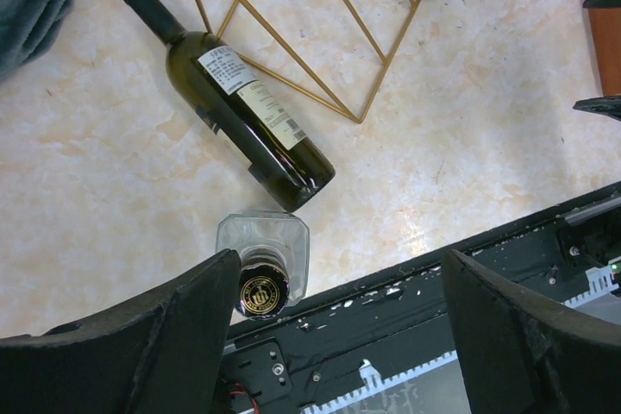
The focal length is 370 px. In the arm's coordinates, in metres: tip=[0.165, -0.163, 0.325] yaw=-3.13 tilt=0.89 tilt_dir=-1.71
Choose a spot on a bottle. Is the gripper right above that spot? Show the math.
Bottle: at (217, 84)
Where the gripper would land: (306, 233)
Error right in the picture ≈ -0.078 m
Error up in the picture ≈ 0.141 m
Picture right, in the arm's axes = (cos(yaw), sin(yaw)) = (cos(-3.13), sin(-3.13)) = (-1.000, -0.012)
Picture up, in the arm's axes = (-sin(yaw), cos(yaw)) = (0.012, -1.000)
Move = error right × picture right + error up × picture up = -0.078 × (-1.000, -0.012) + 0.141 × (0.012, -1.000) = (0.080, -0.140) m
Goal = tip + move = (0.165, -0.163) + (0.080, -0.140) = (0.245, -0.303) m
Length of the move = √(0.080² + (-0.140)²) = 0.161 m
Lined up (within 0.02 m)? 0.161 ≥ 0.02, so no
